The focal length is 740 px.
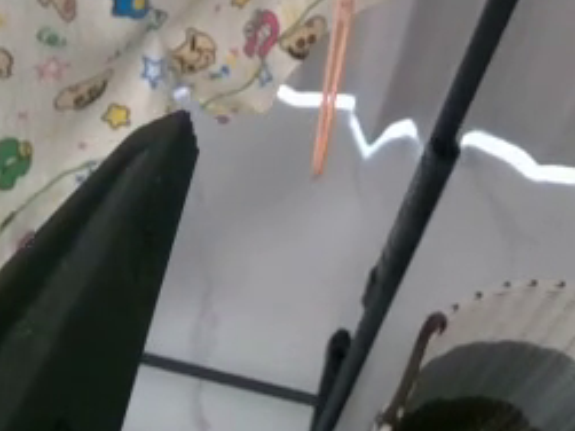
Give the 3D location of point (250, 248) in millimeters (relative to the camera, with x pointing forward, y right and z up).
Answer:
(1410, -63, -57)

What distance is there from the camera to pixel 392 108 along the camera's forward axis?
1.554 meters

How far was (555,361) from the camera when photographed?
1.038 metres

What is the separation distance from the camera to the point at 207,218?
56.40 inches

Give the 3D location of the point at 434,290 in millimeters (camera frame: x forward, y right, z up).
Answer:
(1408, 279, -140)

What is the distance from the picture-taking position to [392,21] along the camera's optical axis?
1.396m

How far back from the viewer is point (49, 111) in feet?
2.024

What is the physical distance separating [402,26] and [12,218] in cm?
92.4

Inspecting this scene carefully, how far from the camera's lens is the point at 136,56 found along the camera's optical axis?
62.3 centimetres

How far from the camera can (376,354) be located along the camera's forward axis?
4.345 feet

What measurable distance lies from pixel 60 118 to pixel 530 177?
1.185 m

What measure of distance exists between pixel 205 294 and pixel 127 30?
31.93 inches

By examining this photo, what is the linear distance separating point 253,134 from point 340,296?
0.388m

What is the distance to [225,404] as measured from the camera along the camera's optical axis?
1.252 m

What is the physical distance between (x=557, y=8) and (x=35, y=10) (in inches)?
40.48

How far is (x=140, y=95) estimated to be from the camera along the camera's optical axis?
0.657m

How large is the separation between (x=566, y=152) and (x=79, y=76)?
4.039 feet

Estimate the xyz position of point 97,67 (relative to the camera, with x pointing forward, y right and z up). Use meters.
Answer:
(0.606, -0.147, 0.118)
